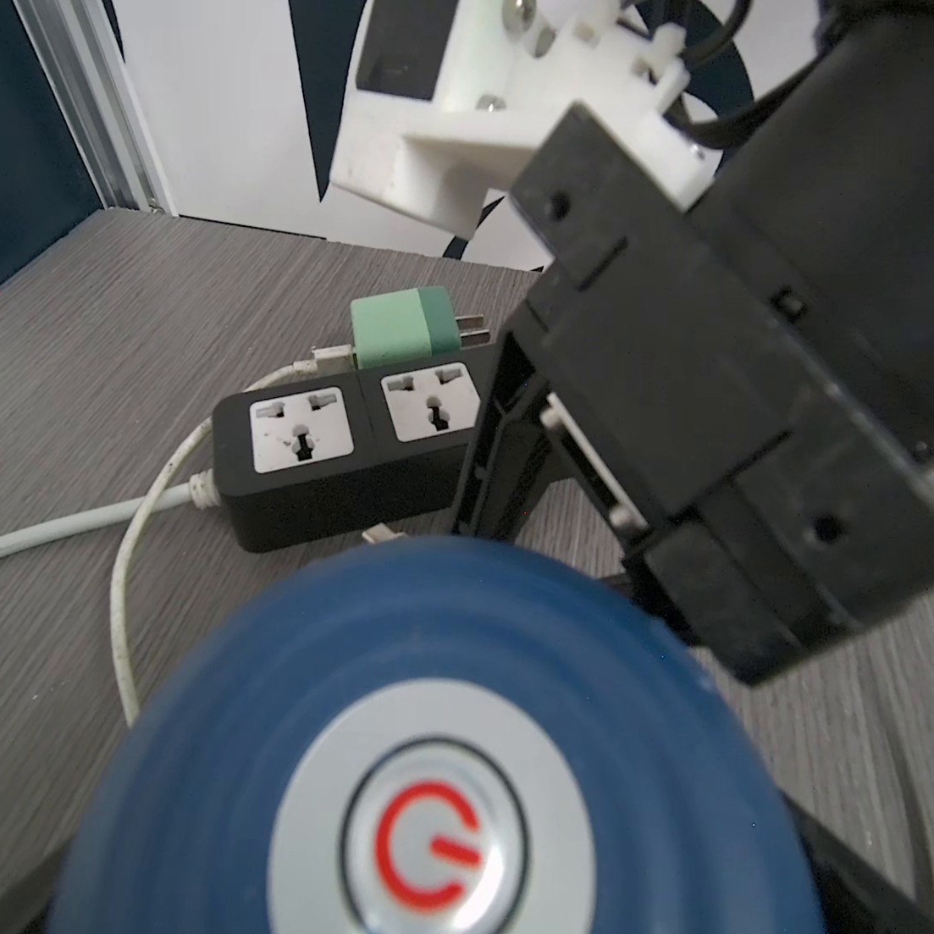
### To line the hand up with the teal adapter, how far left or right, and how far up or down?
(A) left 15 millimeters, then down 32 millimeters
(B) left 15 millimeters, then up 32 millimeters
B

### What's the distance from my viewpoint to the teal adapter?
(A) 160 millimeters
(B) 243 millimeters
B

